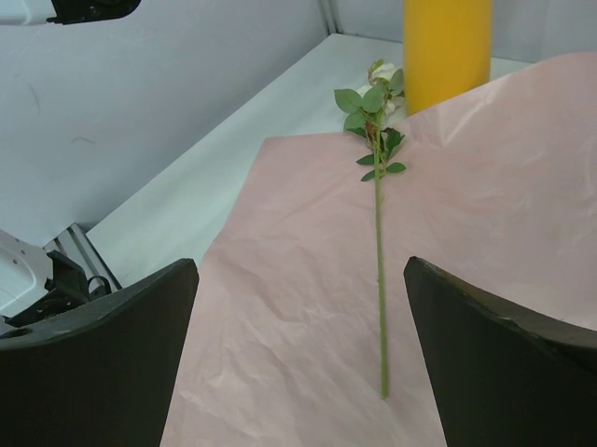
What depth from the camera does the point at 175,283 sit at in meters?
0.13

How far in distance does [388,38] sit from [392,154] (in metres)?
0.39

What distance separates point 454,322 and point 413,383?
291mm

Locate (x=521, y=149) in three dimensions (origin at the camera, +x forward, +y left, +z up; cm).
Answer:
(44.8, -27.4, 8.8)

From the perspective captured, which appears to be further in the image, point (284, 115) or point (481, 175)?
point (284, 115)

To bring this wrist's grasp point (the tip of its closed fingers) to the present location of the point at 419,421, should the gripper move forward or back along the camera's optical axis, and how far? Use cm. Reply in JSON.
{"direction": "forward", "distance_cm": 18.1}

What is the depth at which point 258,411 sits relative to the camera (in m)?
0.38

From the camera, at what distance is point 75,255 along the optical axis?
2.106ft

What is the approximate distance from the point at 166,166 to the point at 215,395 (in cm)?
52.3

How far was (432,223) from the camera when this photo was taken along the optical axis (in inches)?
17.90

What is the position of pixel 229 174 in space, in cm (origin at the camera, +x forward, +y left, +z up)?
(65.3, 12.9, 8.3)

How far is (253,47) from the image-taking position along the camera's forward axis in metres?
0.79

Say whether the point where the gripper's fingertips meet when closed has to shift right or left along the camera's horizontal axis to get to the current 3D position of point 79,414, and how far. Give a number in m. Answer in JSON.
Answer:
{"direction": "left", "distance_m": 0.044}

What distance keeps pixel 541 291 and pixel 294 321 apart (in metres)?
0.26

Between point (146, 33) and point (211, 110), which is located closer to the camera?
point (146, 33)

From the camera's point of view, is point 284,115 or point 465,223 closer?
point 465,223

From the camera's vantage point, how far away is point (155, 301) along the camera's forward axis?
4.28 inches

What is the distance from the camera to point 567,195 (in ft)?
1.31

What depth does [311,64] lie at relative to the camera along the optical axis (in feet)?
2.67

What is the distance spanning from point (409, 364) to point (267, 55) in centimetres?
71.3

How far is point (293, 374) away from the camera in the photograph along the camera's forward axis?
1.282 ft

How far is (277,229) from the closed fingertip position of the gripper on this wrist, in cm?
38.5

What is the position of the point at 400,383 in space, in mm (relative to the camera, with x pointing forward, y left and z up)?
(355, -98, -162)

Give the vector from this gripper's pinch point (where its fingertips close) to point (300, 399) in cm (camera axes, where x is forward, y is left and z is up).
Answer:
(22.3, 0.0, -16.9)

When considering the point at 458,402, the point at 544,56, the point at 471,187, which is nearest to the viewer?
the point at 458,402

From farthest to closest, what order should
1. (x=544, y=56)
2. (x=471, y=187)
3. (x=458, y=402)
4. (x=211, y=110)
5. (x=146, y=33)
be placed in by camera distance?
(x=211, y=110) → (x=146, y=33) → (x=544, y=56) → (x=471, y=187) → (x=458, y=402)

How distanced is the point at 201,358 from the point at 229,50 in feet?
2.01
